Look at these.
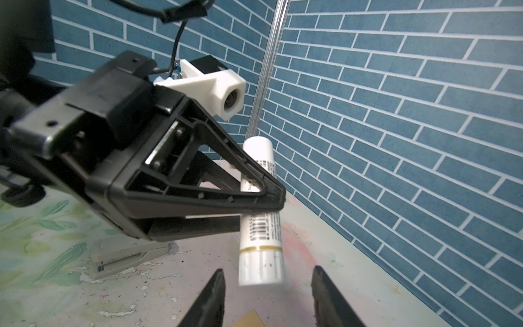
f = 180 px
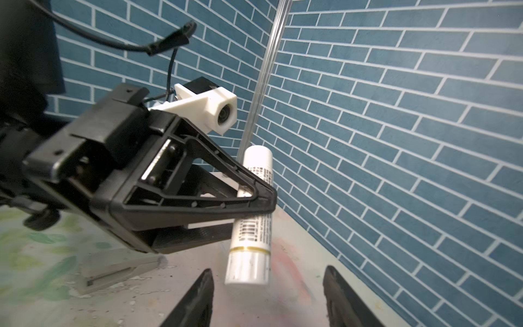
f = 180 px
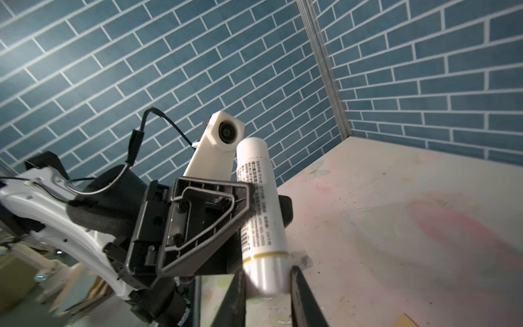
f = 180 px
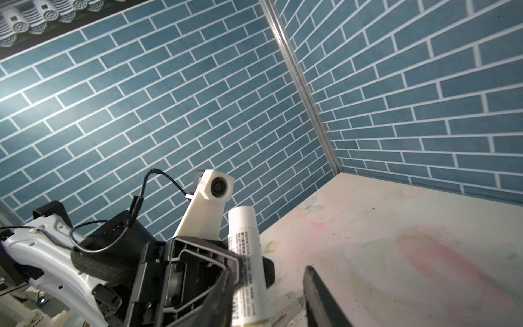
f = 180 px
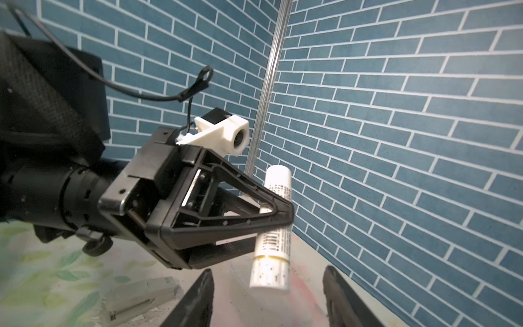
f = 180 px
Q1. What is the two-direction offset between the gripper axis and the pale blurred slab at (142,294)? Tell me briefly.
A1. 20.6cm left and 22.3cm down in the gripper's frame.

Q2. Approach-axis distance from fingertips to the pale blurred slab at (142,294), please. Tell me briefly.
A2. 12.9cm forward.

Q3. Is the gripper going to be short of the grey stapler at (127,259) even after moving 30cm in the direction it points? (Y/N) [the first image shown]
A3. N

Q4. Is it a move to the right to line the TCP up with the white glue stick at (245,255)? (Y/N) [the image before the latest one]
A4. N

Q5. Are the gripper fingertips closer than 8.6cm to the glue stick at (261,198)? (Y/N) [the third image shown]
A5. Y

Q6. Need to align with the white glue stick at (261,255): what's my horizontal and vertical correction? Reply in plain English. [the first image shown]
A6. Needs 0.1cm left and 0.9cm up to point at the white glue stick at (261,255).

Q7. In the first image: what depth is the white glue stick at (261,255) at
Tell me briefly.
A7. About 9.4cm from the camera.

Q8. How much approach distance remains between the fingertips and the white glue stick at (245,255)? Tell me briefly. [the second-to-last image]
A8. 3.0cm in the pointing direction.

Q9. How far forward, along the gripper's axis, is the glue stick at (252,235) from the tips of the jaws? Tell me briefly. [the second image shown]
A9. 1.7cm ahead.

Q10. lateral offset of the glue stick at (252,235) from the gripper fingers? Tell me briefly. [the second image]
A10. 0.6cm left to line up with the glue stick at (252,235).

